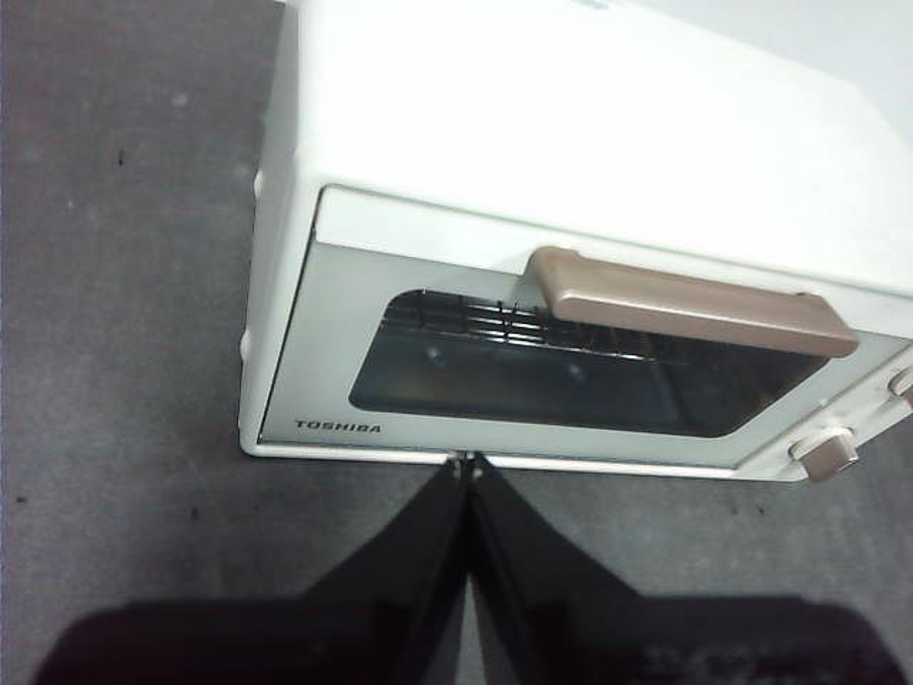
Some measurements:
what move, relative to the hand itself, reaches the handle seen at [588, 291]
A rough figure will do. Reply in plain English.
Move 4 centimeters to the right, 1 centimeter up and 10 centimeters forward.
